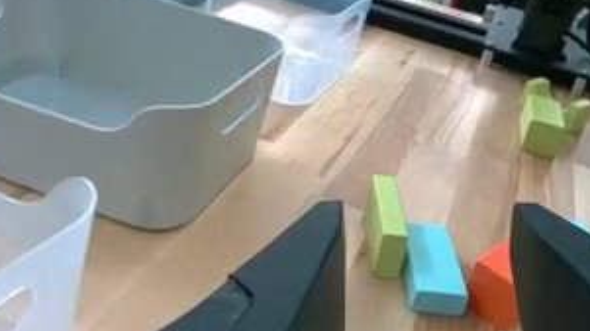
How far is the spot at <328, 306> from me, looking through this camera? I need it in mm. 88 millimeters
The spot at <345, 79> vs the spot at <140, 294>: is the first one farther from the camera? Yes
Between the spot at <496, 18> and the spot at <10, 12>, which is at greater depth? The spot at <496, 18>
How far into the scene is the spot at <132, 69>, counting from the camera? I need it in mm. 478 millimeters
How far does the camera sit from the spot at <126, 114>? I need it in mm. 462 millimeters
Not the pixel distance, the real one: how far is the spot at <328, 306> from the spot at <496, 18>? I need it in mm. 736 millimeters
